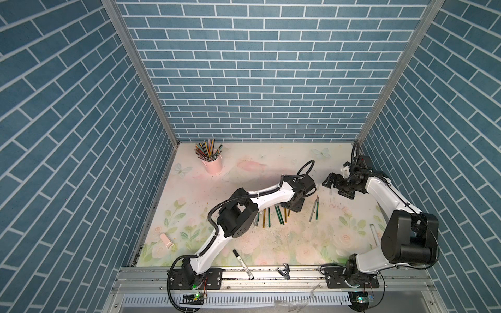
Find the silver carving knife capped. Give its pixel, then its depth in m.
(311, 217), 0.919 m
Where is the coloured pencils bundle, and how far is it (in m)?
(205, 149), 1.000 m
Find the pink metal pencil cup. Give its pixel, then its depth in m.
(214, 167), 1.024 m
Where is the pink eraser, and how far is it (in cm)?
(168, 242), 81.5 cm
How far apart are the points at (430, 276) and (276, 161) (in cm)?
82.4
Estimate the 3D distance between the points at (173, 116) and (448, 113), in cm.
125.2
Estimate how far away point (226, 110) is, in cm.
108.4
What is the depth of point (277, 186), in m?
0.664
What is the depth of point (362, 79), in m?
0.954
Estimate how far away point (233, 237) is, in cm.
56.1
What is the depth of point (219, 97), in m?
1.023
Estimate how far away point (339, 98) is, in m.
1.037
